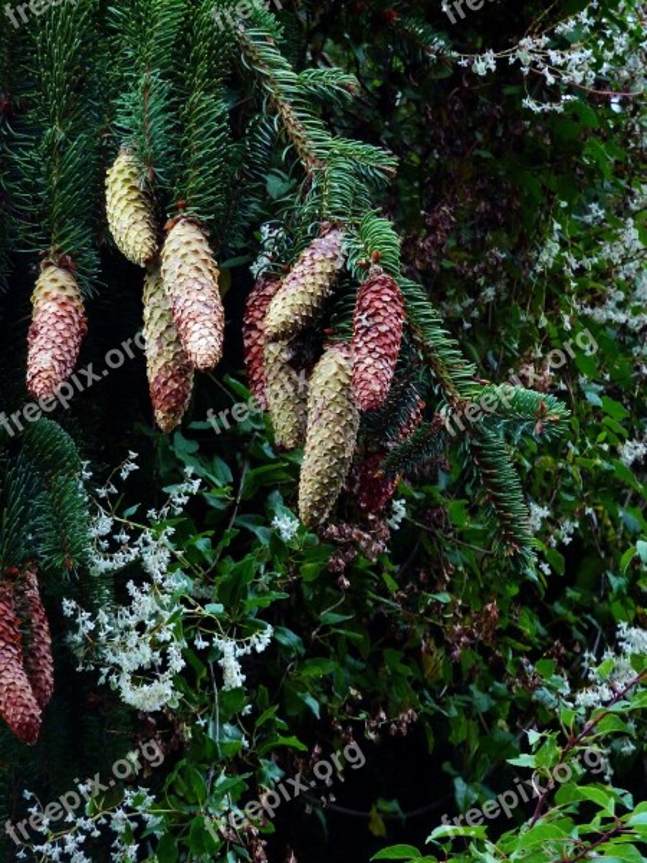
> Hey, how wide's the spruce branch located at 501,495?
1.1 in
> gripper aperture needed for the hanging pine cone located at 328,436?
1.2 in
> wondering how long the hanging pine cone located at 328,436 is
4.4 in
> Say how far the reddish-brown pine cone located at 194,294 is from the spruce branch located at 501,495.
10.2 in
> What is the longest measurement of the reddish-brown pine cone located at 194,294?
3.8 in
